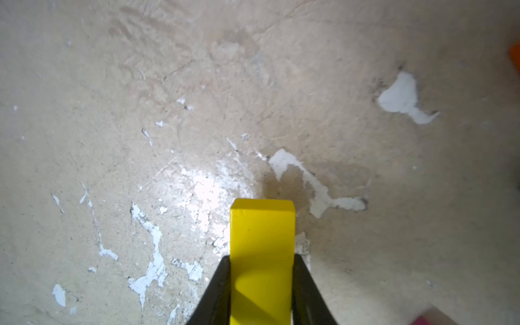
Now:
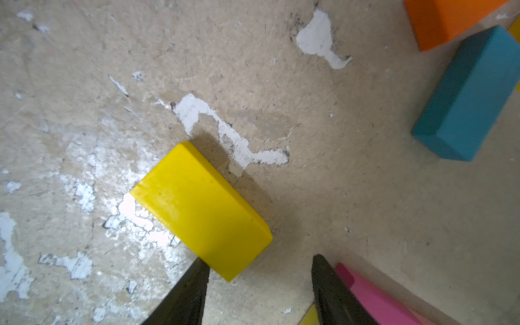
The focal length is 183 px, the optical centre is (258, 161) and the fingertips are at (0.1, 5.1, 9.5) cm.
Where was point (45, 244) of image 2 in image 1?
[176, 251]
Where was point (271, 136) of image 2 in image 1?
[350, 184]
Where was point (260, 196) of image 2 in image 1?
[337, 237]
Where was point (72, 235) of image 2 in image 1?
[192, 248]
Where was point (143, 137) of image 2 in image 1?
[245, 181]
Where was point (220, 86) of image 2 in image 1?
[306, 142]
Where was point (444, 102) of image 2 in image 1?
out of view
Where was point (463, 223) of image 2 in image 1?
out of view
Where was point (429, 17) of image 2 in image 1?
out of view
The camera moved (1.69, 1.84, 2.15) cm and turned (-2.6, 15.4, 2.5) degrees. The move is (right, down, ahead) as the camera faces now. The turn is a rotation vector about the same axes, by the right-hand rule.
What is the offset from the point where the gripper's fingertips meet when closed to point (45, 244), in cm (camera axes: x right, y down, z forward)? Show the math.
Match in image 1: (176, 251)
Lens distortion: small
With the camera's turn undone = (176, 251) rotated by (2.6, -15.4, -2.5) degrees = (115, 261)
Disparity in x = 115 - 45 = 70 px
Pixels from centre = 115 - 258 = -143 px
Depth = (focal length · move right - pixels from centre · move ahead) / disparity = (183 · 1.69 - (-143) · 2.15) / 70 = (309.27 - (-307.45)) / 70 = 616.72 / 70 = 8.8 cm
Right of the camera ≈ -10.3 cm
Down from the camera ≈ 3.7 cm
From the fingertips = (right, down, depth) - fingertips = (-10.3, 3.7, 8.8) - (0.1, 5.1, 9.5) = (-10.4, -1.4, -0.7) cm
Between the fingers? no
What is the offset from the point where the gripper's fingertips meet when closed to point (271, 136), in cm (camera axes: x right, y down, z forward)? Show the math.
Match in image 1: (350, 184)
Lens distortion: small
With the camera's turn undone = (350, 184) rotated by (2.6, -15.4, -2.5) degrees = (295, 171)
Disparity in y = 171 - 136 = 35 px
Pixels from centre = 171 - 161 = 10 px
Depth = (focal length · move down - pixels from centre · move ahead) / disparity = (183 · 1.84 - 10 · 2.15) / 35 = (336.72 - 21.5) / 35 = 315.22 / 35 = 9.0 cm
Right of the camera = (x - centre x) · depth / focal length = (271 - 258) · 9.0 / 183 = 0.6 cm
Down from the camera = (y - centre y) · depth / focal length = (136 - 161) · 9.0 / 183 = -1.2 cm
From the fingertips = (right, down, depth) - fingertips = (0.6, -1.2, 9.0) - (0.1, 5.1, 9.5) = (0.5, -6.3, -0.5) cm
Between the fingers? no
